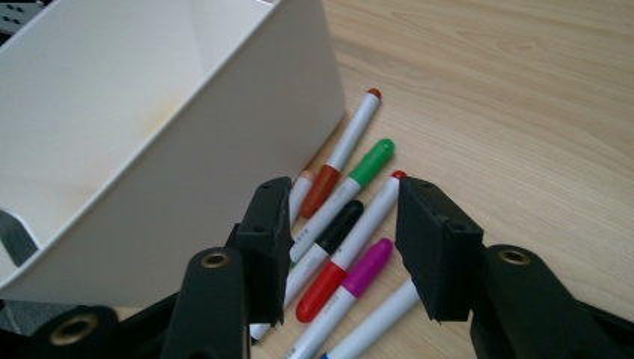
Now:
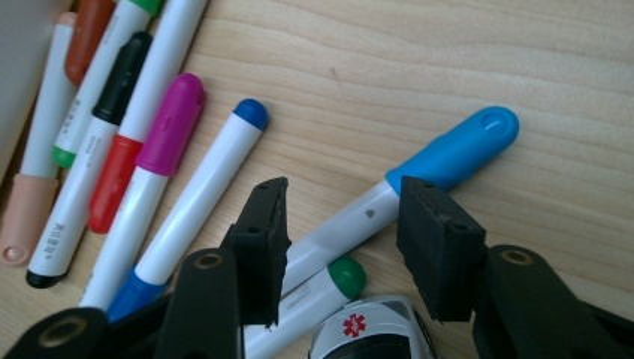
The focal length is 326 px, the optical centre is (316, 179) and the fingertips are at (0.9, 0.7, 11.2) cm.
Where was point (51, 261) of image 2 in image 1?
[261, 329]
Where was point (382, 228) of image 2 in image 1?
out of view
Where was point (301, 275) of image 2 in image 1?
out of view
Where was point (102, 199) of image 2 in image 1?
[310, 300]
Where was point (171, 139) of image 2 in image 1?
[366, 276]
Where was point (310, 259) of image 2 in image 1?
out of view
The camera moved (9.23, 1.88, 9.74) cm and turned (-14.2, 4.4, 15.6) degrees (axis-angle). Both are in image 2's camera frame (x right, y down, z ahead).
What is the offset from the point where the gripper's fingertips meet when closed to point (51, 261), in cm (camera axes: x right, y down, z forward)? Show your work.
Same point in image 1: (261, 329)
Lens distortion: small
Without the rotation = (261, 329) rotated by (14.2, -4.4, -15.6) degrees = (270, 253)
Shift in x = 270 - 51 = 219 px
Pixels from centre = 270 - 316 = -46 px
Depth = (focal length * move right - pixels from centre * move ahead) / shift = (326 * 9.23 - (-46) * 9.74) / 219 = (3008.98 - (-448.04)) / 219 = 3457.02 / 219 = 15.8 cm
Right of the camera ≈ -13.0 cm
Down from the camera ≈ 4.0 cm
From the fingertips = (right, down, depth) - fingertips = (-13.0, 4.0, 15.8) - (0.9, 0.7, 11.2) = (-13.9, 3.3, 4.6) cm
Between the fingers? no
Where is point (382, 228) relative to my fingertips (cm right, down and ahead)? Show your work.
Same point in image 1: out of view, so can't triangulate
Depth ≈ 11.8 cm
Right of the camera = (x - centre x) * depth / focal length = (382 - 316) * 11.8 / 326 = 2.4 cm
Down from the camera = (y - centre y) * depth / focal length = (228 - 179) * 11.8 / 326 = 1.8 cm
From the fingertips = (right, down, depth) - fingertips = (2.4, 1.8, 11.8) - (0.9, 0.7, 11.2) = (1.5, 1.1, 0.6) cm
Between the fingers? maybe
